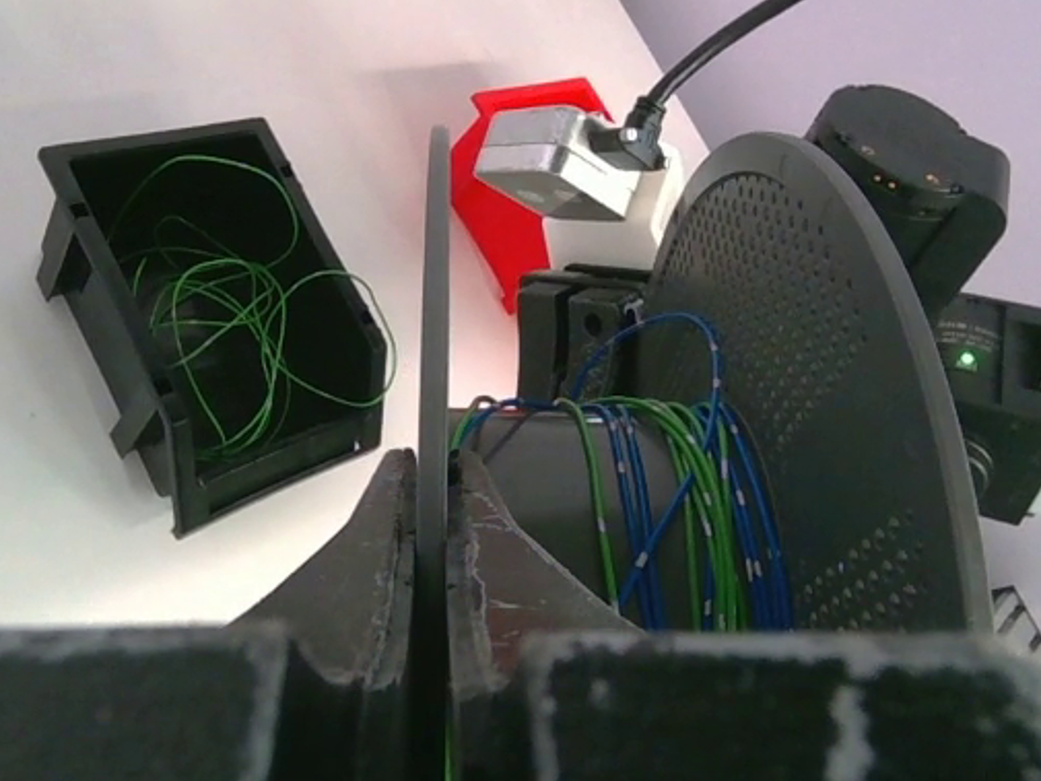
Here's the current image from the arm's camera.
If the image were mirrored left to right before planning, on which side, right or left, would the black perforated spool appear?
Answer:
left
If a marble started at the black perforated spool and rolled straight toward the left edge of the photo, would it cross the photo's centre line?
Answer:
yes
